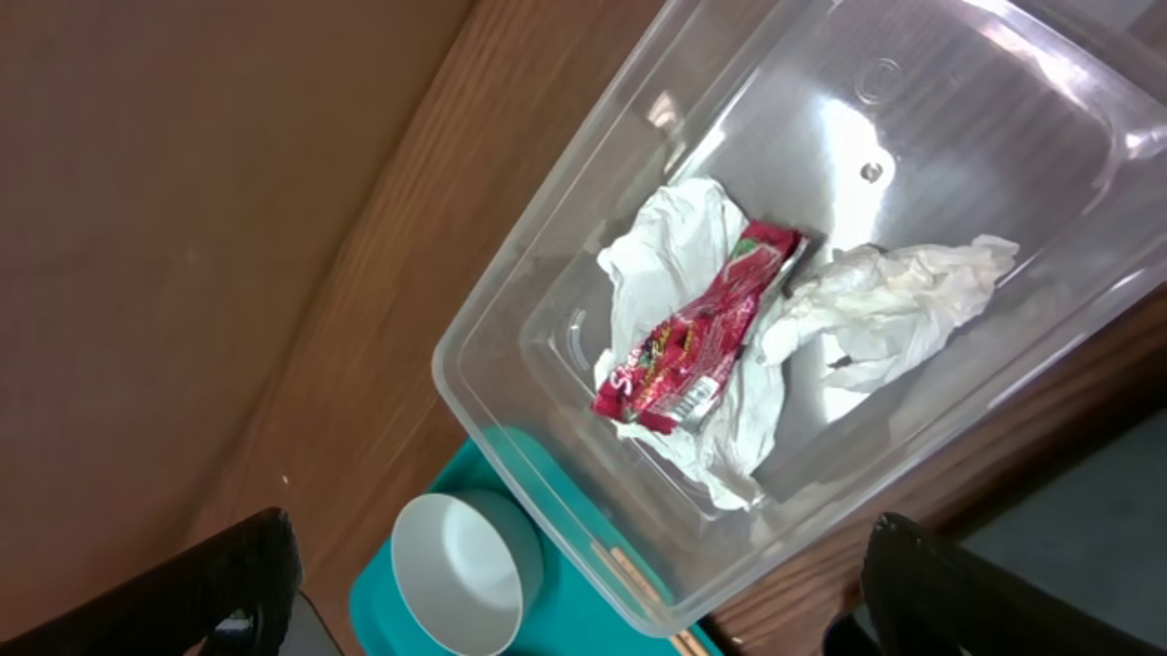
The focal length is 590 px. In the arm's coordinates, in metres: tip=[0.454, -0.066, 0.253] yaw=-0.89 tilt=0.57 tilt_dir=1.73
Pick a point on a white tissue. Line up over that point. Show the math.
White tissue: pixel (894, 299)
Spot straight below the gripper: (803, 336)
Offset right in the image ≈ 0.039 m
Offset up in the image ≈ 0.019 m
Image right, in the arm's axes = (cos(yaw), sin(yaw)) = (cos(-0.89), sin(-0.89)) = (0.629, -0.777)
Image up, in the arm's axes = (-sin(yaw), cos(yaw)) = (0.777, 0.629)
Move = offset right * image right + offset up * image up = 0.039 * (0.629, -0.777) + 0.019 * (0.777, 0.629) = (0.039, -0.018) m
Goal = tip + move = (0.454, -0.066) + (0.039, -0.018) = (0.493, -0.084) m
Distance to move = sqrt(0.039^2 + (-0.018)^2) = 0.043 m
Lined up already (within 0.02 m)? 0.043 >= 0.02, so no
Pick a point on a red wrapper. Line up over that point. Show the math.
Red wrapper: pixel (662, 390)
Spot straight below the gripper: (803, 336)
Offset right in the image ≈ -0.065 m
Offset up in the image ≈ -0.032 m
Image right, in the arm's axes = (cos(yaw), sin(yaw)) = (cos(-0.89), sin(-0.89)) = (0.629, -0.777)
Image up, in the arm's axes = (-sin(yaw), cos(yaw)) = (0.777, 0.629)
Move = offset right * image right + offset up * image up = -0.065 * (0.629, -0.777) + (-0.032) * (0.777, 0.629) = (-0.066, 0.030) m
Goal = tip + move = (0.454, -0.066) + (-0.066, 0.030) = (0.388, -0.036) m
Distance to move = sqrt((-0.066)^2 + 0.030^2) = 0.072 m
Lined up already (within 0.02 m)? 0.072 >= 0.02, so no
